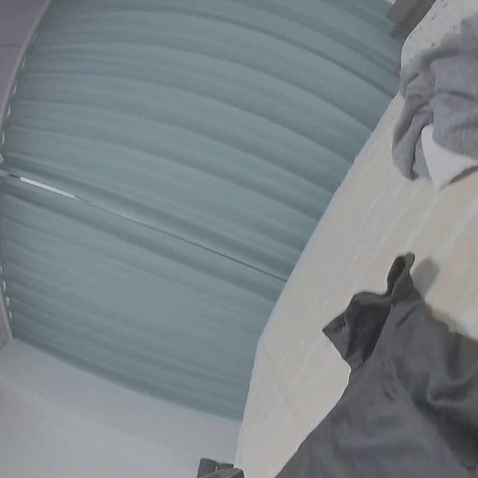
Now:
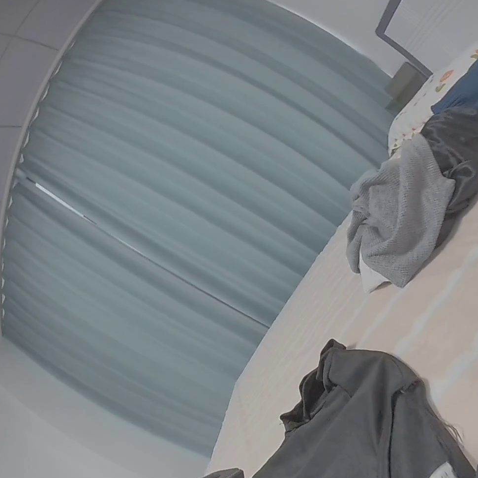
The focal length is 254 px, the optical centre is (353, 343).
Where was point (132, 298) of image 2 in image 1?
[140, 271]
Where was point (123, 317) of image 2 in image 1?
[134, 293]
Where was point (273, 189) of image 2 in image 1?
[277, 129]
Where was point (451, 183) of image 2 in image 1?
out of view
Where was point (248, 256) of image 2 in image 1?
[257, 206]
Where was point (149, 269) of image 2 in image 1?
[153, 237]
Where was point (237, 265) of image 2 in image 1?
[246, 218]
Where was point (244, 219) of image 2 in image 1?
[248, 166]
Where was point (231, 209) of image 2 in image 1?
[233, 158]
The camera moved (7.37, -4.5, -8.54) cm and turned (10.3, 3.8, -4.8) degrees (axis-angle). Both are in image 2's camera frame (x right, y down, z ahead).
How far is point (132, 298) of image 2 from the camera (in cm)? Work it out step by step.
Match in image 1: (140, 271)
Lens distortion: too large to triangulate
Depth ≈ 137.9 cm
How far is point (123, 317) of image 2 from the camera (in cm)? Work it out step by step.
Match in image 1: (134, 293)
Lens distortion: too large to triangulate
Depth ≈ 142.3 cm
